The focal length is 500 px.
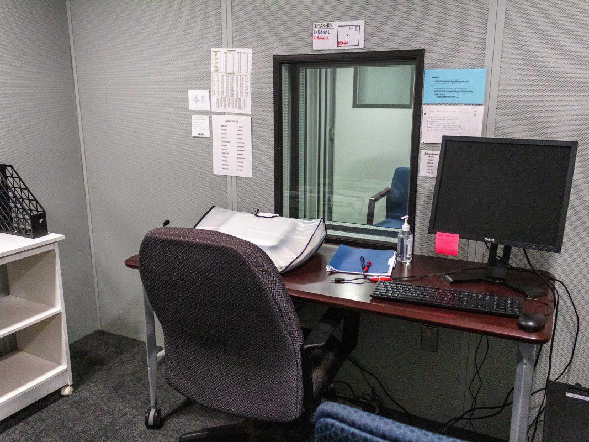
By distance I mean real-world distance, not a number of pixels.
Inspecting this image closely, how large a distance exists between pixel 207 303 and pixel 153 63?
1476 millimetres

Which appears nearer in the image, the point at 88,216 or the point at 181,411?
the point at 181,411

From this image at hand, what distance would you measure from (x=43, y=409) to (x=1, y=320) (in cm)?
43

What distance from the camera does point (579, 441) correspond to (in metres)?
1.39

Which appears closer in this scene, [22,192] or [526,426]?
[526,426]

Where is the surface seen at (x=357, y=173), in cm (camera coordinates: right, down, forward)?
(27, -21, 220)

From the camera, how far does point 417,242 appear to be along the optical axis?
80.2 inches

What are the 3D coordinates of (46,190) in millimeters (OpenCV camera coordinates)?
(-1259, -155, 2534)

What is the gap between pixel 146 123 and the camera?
249 cm

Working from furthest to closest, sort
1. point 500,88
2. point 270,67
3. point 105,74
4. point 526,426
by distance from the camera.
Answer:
point 105,74
point 270,67
point 500,88
point 526,426

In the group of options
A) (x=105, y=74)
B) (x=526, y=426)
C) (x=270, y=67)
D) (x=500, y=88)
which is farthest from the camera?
(x=105, y=74)

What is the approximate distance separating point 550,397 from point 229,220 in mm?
1281

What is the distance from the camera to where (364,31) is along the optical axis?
194 cm

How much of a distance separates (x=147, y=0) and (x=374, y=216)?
4.76 ft

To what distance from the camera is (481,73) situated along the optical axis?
5.89 ft

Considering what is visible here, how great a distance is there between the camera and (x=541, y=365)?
193cm

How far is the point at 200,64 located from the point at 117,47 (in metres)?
0.51

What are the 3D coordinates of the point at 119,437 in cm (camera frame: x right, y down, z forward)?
(-71, 88, 203)

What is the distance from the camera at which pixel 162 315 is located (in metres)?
1.54

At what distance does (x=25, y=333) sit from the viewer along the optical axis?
2.40 metres

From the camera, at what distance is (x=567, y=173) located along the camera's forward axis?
5.12 feet

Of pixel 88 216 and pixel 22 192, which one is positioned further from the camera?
pixel 88 216

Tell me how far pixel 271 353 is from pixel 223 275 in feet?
0.95
